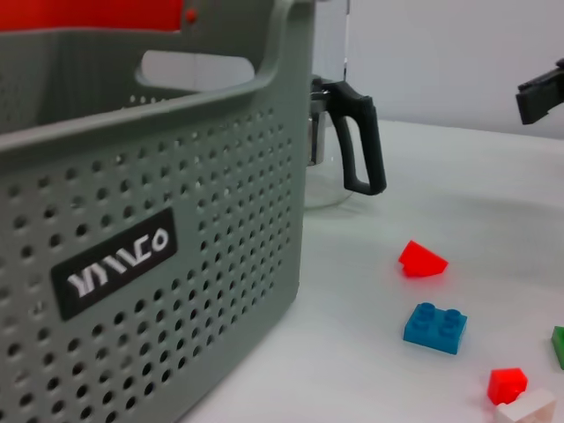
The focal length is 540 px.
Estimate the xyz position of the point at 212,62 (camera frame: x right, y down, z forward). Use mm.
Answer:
(-76, -182, 641)

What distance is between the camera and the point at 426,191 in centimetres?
58.3

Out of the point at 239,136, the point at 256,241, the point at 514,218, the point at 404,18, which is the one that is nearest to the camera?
the point at 239,136

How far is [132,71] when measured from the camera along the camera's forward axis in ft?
1.382

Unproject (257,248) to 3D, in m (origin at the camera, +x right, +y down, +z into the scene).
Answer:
(-0.010, 0.018, 0.293)

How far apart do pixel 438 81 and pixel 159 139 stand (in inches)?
28.99

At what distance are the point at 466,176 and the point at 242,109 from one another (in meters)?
0.441

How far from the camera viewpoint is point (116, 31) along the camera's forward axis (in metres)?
0.413

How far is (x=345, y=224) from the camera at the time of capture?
0.503 metres

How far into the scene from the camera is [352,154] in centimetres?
51.9

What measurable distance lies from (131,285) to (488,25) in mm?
752

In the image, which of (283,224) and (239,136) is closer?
(239,136)

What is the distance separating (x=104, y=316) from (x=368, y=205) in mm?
379

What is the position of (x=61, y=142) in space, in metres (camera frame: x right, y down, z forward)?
(-0.068, -0.023, 0.171)

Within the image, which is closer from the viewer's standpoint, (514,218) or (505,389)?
(505,389)

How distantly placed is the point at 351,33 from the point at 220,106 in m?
0.720

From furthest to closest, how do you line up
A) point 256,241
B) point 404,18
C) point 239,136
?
point 404,18, point 256,241, point 239,136

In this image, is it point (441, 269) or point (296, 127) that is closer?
point (296, 127)

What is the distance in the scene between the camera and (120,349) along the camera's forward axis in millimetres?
215

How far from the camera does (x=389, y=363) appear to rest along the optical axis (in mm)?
313

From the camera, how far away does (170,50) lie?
0.398 m

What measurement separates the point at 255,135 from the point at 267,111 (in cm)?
1.5

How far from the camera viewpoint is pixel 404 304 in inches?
14.65
